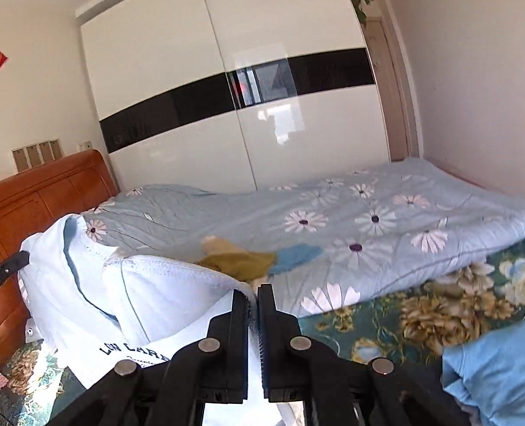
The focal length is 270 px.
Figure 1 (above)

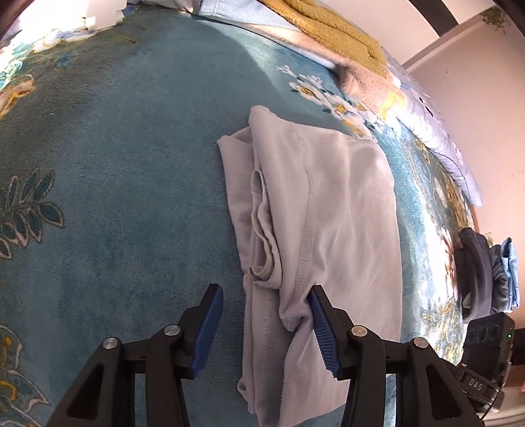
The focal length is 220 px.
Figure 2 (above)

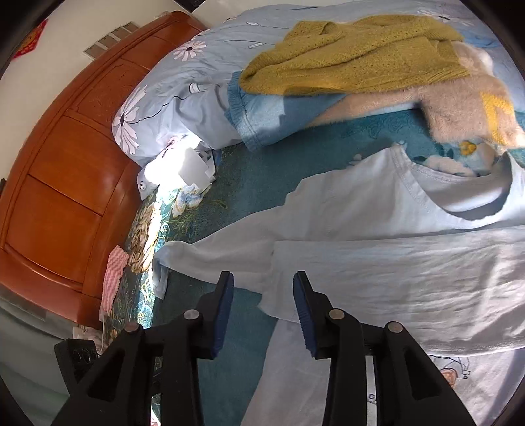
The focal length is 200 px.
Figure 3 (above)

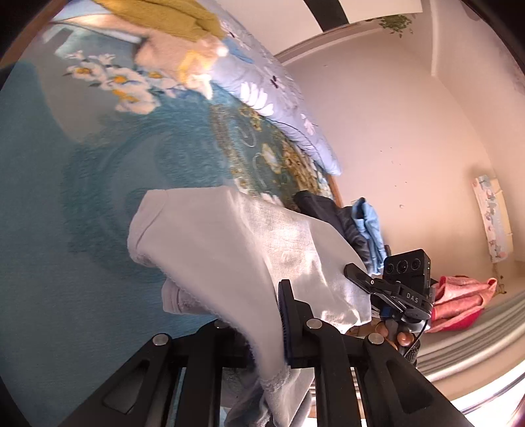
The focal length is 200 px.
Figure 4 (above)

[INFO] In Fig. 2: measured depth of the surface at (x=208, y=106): 17.9 centimetres
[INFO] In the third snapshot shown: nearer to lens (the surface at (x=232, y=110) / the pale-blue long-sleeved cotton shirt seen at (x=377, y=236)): the pale-blue long-sleeved cotton shirt seen at (x=377, y=236)
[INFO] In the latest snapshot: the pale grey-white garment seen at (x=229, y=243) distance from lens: 11.2 centimetres
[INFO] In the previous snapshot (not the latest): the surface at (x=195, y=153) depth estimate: 37.9 centimetres
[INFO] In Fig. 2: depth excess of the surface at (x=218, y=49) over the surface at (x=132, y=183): 9.7 centimetres
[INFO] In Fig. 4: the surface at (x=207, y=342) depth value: 6.9 centimetres
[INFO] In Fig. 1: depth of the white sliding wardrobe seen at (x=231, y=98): 170.7 centimetres
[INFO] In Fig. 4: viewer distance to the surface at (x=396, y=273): 26.6 centimetres
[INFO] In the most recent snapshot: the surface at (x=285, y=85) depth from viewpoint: 86.3 centimetres
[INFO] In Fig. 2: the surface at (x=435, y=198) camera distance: 39.1 centimetres
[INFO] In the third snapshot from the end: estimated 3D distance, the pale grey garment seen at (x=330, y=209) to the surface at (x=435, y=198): 43.5 centimetres
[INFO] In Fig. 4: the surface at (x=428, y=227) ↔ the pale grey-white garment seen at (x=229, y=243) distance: 228.1 centimetres
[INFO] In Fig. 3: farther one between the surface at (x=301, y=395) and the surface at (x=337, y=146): the surface at (x=337, y=146)
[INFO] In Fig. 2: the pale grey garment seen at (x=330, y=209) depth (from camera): 14.9 centimetres
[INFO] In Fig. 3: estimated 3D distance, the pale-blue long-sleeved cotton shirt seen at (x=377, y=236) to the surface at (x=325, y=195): 7.6 centimetres
